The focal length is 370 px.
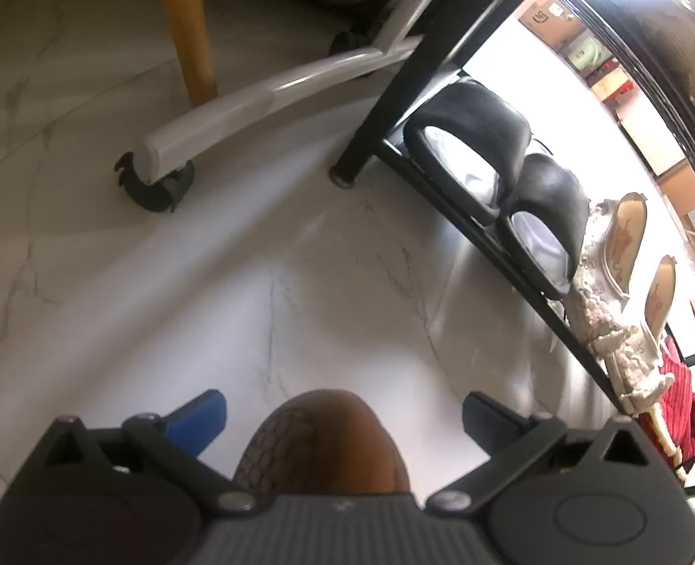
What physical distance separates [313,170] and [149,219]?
0.170 meters

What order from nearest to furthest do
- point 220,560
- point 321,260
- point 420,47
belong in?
point 220,560, point 420,47, point 321,260

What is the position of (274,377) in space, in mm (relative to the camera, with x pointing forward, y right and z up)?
(263, -54, -70)

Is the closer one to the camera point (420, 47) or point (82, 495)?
point (82, 495)

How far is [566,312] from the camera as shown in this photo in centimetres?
38.4

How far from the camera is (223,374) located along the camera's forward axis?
24.7cm

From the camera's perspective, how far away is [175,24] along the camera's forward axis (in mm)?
228

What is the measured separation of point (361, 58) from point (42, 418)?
44.6cm

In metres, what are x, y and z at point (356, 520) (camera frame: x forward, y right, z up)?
(0.052, 0.002, -0.040)

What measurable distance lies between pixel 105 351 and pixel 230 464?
120 mm

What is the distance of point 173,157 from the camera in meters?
0.215

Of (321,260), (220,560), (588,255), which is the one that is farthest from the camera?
(588,255)

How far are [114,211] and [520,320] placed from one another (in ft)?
1.441

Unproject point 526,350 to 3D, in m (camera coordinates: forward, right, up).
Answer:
(0.389, 0.212, -0.077)

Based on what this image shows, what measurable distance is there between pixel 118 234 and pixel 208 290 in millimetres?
92

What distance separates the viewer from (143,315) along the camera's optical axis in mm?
238

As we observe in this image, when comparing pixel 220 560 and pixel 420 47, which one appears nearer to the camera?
pixel 220 560

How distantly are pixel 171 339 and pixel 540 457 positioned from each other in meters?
0.243

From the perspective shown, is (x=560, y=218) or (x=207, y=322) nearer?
(x=207, y=322)

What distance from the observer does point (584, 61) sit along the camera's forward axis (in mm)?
2223

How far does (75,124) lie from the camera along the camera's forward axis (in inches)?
10.49

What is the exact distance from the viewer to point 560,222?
0.349 metres

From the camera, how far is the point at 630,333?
0.314 meters
